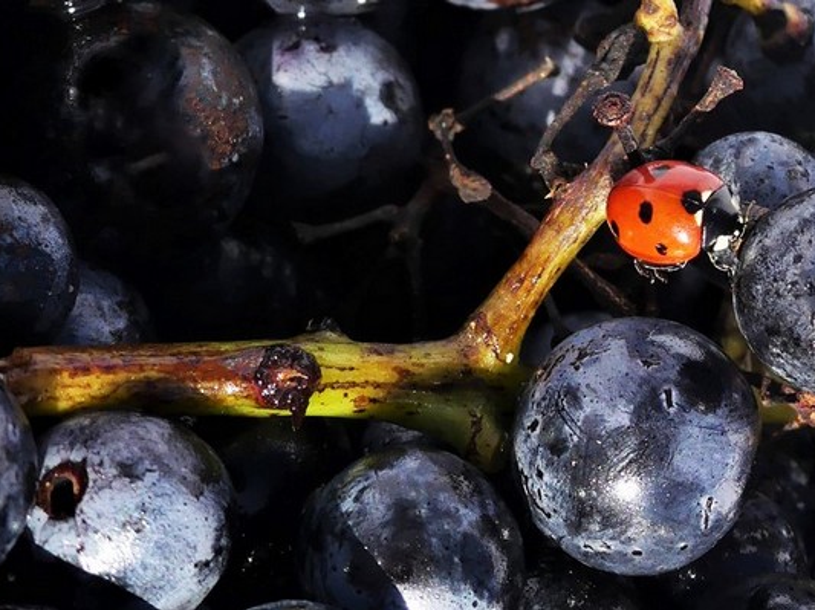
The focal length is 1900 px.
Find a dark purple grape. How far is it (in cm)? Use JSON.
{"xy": [636, 444], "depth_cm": 10.0}
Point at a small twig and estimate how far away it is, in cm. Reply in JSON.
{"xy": [581, 97], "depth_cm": 10.7}
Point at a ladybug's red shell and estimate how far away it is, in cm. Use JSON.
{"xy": [661, 211], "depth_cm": 10.6}
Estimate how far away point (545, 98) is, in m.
0.126
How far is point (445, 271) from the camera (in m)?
0.129
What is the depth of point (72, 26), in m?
0.111
